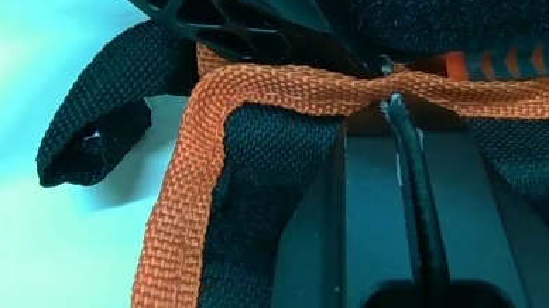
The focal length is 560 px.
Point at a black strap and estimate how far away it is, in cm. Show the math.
Position in the image: (103, 116)
Opposite edges: (40, 177), (179, 38)
Span in the image = √((179 - 40)² + (177 - 38)²) = 197 px
Actual span ≈ 3.6 cm
Distance = focal length × actual span / span in the image = 560 × 3.6 / 197 = 10.2 cm
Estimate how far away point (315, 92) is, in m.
0.10
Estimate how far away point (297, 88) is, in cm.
10.3
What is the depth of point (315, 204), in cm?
7.1
